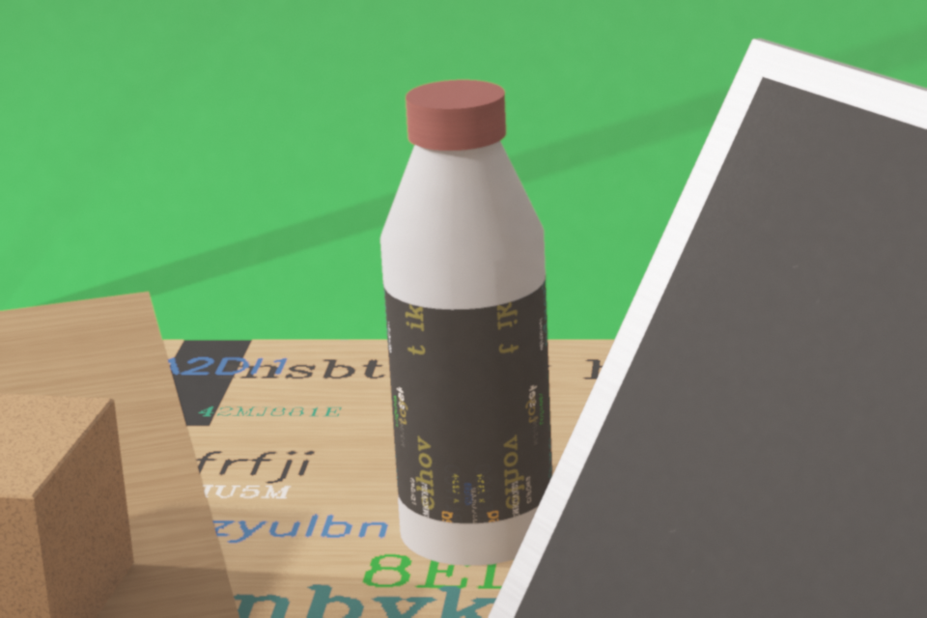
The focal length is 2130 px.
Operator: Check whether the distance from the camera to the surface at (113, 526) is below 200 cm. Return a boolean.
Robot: true
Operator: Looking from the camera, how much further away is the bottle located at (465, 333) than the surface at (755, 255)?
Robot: About 13.1 cm further away.
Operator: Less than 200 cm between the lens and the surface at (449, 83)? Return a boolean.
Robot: true
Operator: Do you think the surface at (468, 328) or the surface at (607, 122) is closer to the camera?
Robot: The surface at (468, 328) is in front.
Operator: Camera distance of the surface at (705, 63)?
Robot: Close to 334.3 cm.
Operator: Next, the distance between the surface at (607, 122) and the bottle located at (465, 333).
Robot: About 246.8 cm apart.
